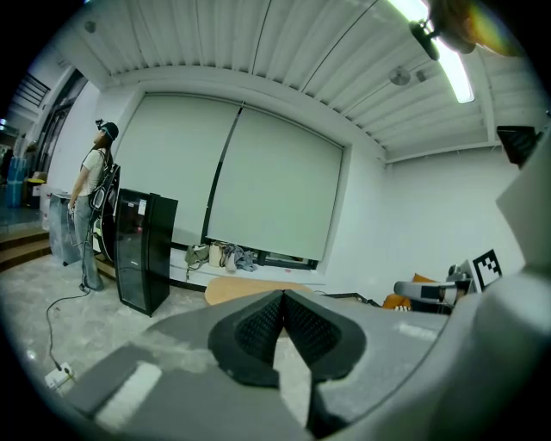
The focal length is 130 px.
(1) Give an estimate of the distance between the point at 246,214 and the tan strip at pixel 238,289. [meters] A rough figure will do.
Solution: Approx. 0.92 m.
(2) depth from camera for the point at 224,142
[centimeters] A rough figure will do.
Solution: Approx. 141 cm.
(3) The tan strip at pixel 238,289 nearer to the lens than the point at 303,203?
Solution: Yes.
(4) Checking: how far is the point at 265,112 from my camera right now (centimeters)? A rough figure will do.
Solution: Approx. 145 cm.
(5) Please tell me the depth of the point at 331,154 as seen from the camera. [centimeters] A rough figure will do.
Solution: Approx. 174 cm.
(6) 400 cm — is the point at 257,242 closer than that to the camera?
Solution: Yes.
